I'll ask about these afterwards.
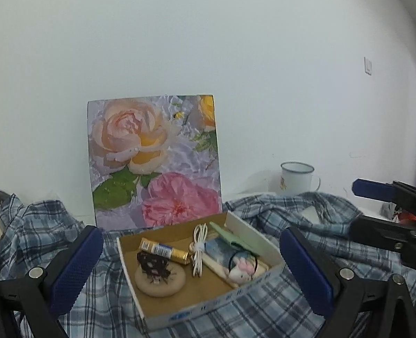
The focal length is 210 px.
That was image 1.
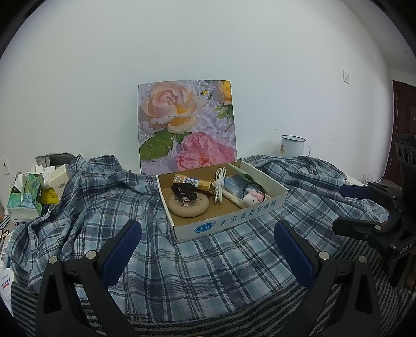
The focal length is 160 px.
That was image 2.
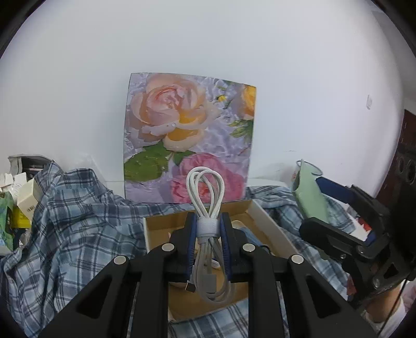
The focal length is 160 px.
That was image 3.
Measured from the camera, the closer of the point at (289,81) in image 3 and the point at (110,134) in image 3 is the point at (110,134) in image 3.
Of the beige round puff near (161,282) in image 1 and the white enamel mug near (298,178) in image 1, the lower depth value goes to the beige round puff.
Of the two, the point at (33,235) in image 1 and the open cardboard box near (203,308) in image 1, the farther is the point at (33,235) in image 1.
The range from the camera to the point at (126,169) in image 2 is 20.6 inches.
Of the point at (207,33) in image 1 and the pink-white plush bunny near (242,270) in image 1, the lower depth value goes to the pink-white plush bunny near (242,270) in image 1.
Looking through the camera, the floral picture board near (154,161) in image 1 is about 18.1 inches away.
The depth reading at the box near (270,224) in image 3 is 12.0 inches.
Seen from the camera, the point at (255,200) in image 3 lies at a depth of 15.2 inches.
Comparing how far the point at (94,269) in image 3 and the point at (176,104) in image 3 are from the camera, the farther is the point at (176,104) in image 3.
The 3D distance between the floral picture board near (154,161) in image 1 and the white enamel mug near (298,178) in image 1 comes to 15.6 inches.
